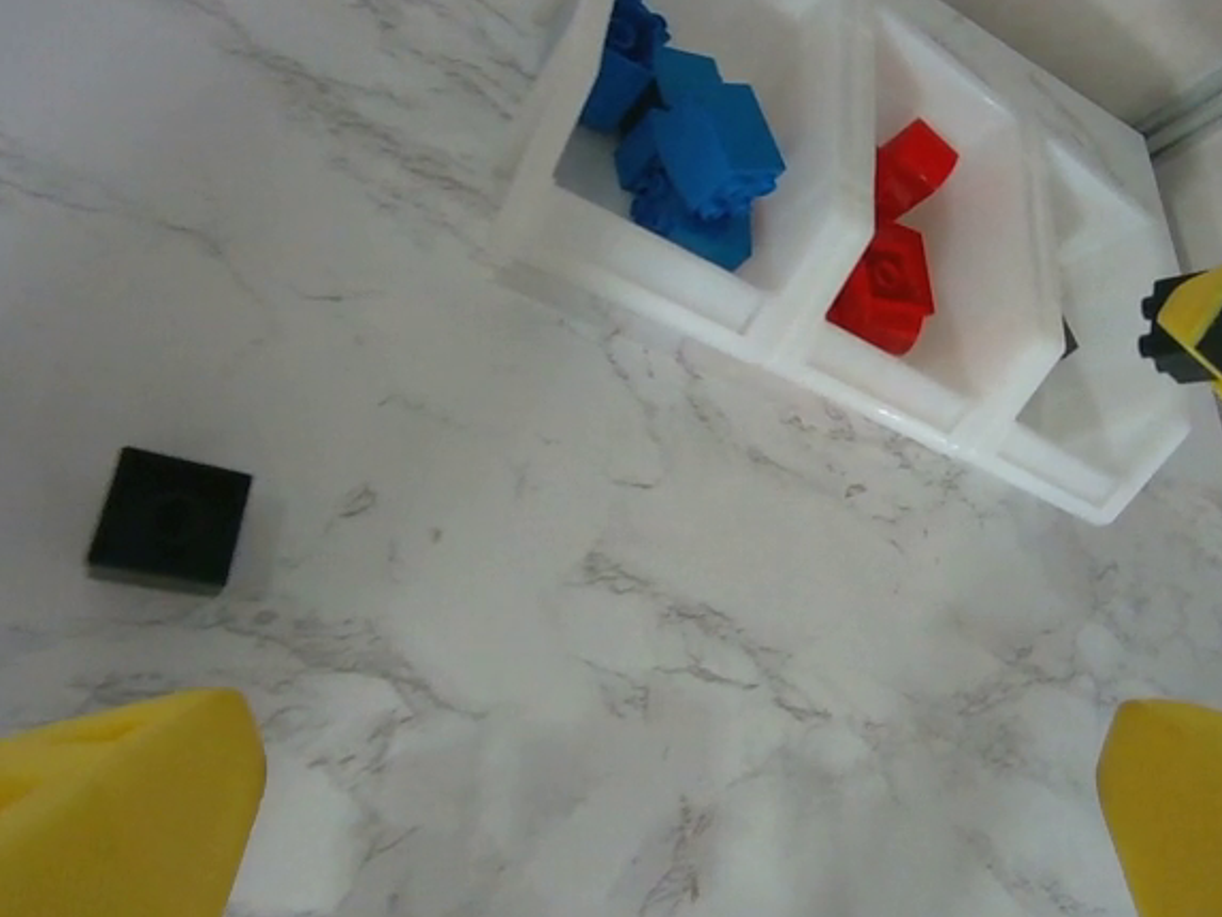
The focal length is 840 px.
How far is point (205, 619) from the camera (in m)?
0.23
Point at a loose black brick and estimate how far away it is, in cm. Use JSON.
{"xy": [171, 521], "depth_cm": 21.3}
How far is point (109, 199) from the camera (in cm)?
25.0
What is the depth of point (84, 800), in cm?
7.0
